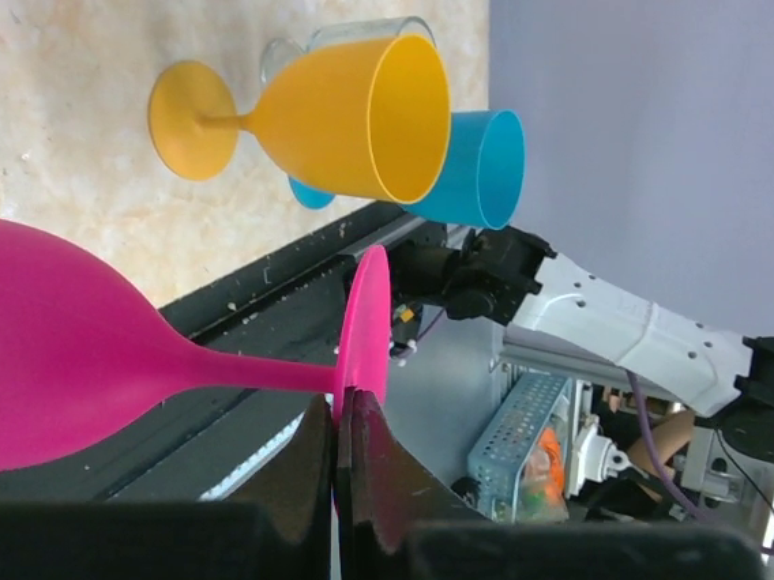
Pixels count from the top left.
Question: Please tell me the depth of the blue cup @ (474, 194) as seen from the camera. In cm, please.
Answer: 38.2cm

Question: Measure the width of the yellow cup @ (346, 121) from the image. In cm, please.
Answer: 7.3cm

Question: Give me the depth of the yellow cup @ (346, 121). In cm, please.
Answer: 27.5cm

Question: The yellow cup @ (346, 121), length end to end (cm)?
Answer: 10.7cm

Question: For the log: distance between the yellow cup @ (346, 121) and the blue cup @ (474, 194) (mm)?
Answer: 136mm

